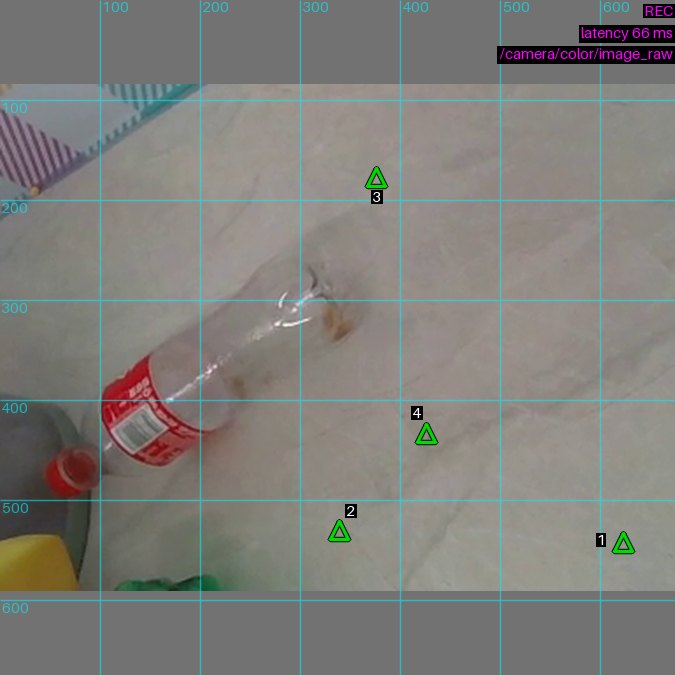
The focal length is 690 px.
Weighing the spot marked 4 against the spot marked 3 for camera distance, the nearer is the spot marked 4.
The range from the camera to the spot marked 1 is 11.2 inches.
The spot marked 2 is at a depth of 14.8 inches.
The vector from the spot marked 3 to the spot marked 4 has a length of 6.6 inches.
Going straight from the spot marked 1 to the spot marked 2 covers 5.9 inches.
